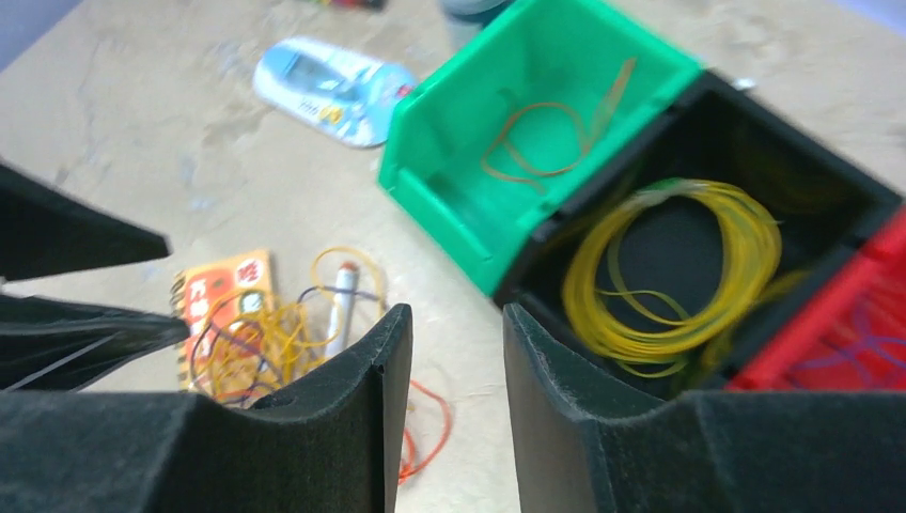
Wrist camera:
Query: If the two vertical halves of the frame changed places, would the yellow coil @ (736, 229) be found to the left of the centre line?
A) yes
B) no
Result: A) yes
Query: Going by the picture, should the yellow coil @ (736, 229) be shifted right or left to make it less off-centre?
A) right
B) left
Result: B) left
